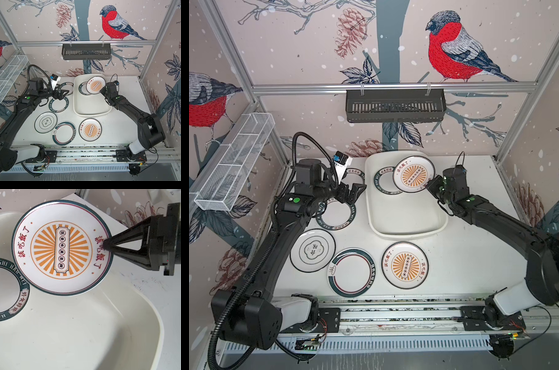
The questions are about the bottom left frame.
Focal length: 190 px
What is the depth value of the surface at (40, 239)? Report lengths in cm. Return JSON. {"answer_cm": 34.4}
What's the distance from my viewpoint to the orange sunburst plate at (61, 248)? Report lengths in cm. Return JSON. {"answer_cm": 35.2}
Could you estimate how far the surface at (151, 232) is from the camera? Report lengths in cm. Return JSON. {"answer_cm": 31.6}
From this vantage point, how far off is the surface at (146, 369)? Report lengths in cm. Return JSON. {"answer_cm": 37.5}
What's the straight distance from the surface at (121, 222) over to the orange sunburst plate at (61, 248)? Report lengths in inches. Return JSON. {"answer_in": 22.8}
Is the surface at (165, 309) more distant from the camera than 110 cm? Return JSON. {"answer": false}
